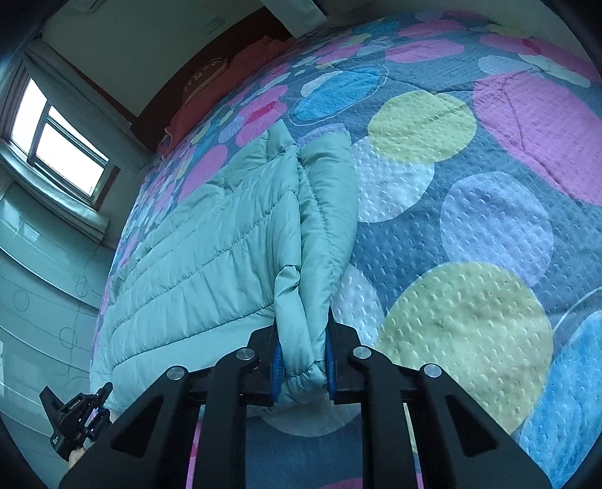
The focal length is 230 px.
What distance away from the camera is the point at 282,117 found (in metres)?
0.320

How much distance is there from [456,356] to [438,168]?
12.0cm

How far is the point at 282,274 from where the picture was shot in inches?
4.73

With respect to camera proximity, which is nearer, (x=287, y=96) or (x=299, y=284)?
(x=299, y=284)

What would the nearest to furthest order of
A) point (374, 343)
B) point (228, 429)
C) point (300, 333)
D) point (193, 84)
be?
1. point (228, 429)
2. point (300, 333)
3. point (374, 343)
4. point (193, 84)

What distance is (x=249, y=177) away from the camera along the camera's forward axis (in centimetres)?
22.3

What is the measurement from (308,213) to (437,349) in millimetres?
111

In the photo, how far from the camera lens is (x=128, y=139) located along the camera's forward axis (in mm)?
1203

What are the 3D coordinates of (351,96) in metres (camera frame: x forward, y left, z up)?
(0.236, -0.059, 0.196)

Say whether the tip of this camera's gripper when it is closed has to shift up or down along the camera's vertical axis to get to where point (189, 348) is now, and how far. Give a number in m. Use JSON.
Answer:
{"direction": "down", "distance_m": 0.040}

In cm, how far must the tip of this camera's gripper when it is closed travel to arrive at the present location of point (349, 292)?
3.0

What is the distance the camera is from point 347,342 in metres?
0.085

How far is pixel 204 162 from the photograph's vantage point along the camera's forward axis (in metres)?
0.443

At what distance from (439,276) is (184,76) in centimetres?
183.4

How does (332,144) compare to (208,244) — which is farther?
(208,244)

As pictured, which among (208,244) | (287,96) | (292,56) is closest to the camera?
(208,244)

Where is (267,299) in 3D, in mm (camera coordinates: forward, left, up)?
(147, 24, -31)

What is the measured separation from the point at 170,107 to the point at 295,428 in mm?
1876

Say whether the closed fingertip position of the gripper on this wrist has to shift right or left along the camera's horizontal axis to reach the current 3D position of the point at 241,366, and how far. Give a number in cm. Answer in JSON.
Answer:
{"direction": "left", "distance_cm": 2.3}

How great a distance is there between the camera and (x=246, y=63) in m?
0.905

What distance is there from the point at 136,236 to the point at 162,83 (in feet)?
4.620

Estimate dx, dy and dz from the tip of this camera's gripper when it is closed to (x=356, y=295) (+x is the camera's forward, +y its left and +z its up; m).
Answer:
(0.005, -0.030, 0.011)

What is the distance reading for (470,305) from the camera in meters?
0.093

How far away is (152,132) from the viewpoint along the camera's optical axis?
130.0cm

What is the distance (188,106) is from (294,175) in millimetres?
1329

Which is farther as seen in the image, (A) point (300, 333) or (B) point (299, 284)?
(B) point (299, 284)

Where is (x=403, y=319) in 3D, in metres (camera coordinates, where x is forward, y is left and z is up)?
(0.112, -0.052, -0.036)
